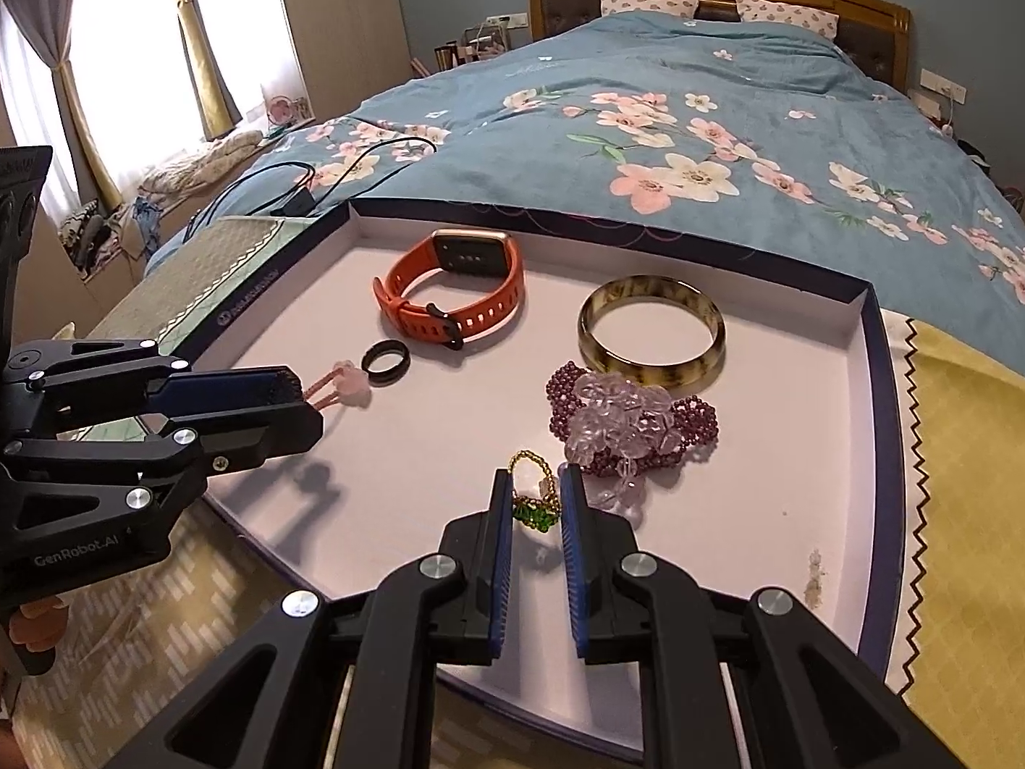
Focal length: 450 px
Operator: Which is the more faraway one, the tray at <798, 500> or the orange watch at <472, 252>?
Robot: the orange watch
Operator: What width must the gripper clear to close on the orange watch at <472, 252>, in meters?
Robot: 0.067 m
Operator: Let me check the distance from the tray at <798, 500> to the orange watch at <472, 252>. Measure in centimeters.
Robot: 18.0 cm
